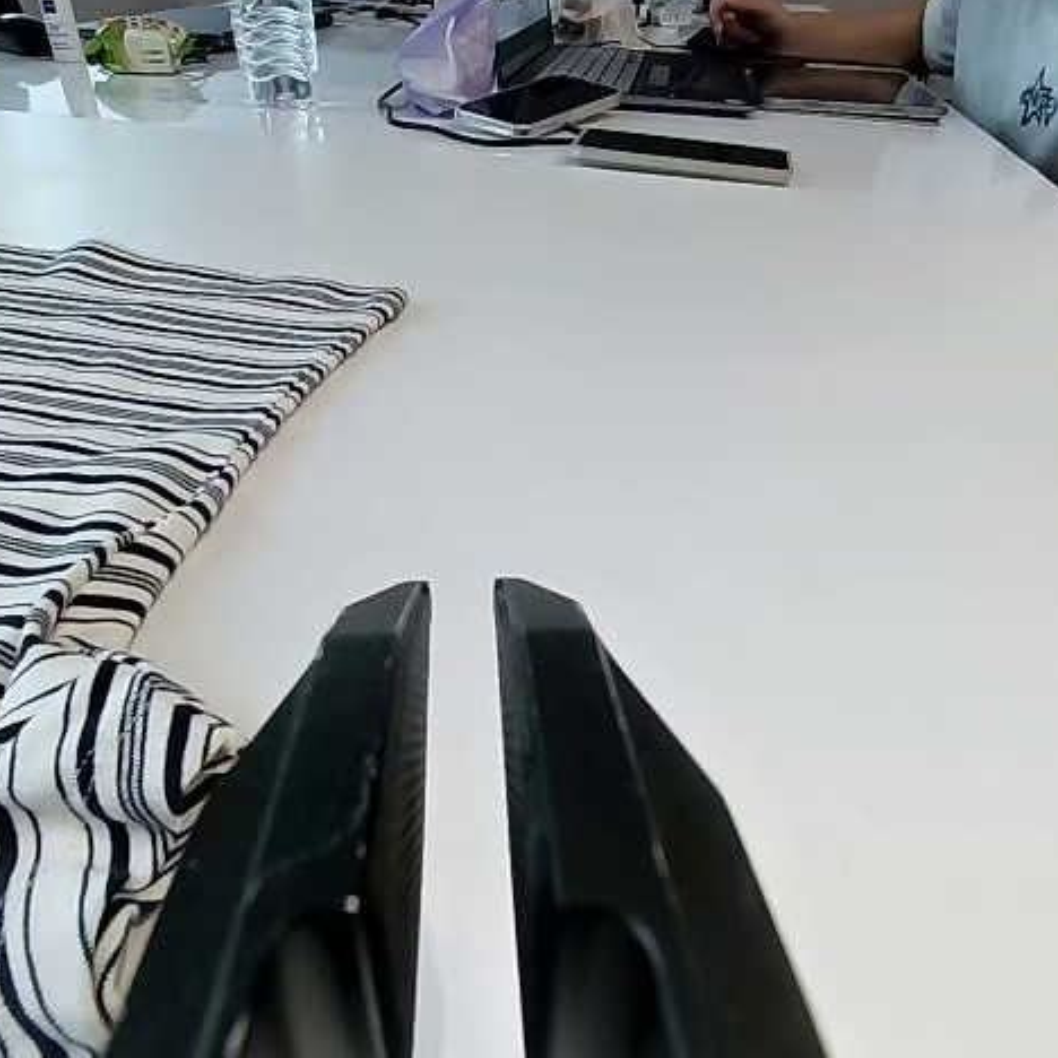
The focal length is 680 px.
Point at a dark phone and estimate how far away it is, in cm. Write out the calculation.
Pixel: (683, 154)
Endpoints: (575, 145), (790, 169)
Span in the image = √((790 - 575)² + (169 - 145)²) = 216 px
True span ≈ 15.7 cm
Depth = focal length · true span / span in the image = 680 · 15.7 / 216 = 49.4 cm
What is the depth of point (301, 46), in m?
0.617
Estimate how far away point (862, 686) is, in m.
0.174
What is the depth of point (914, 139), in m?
0.614
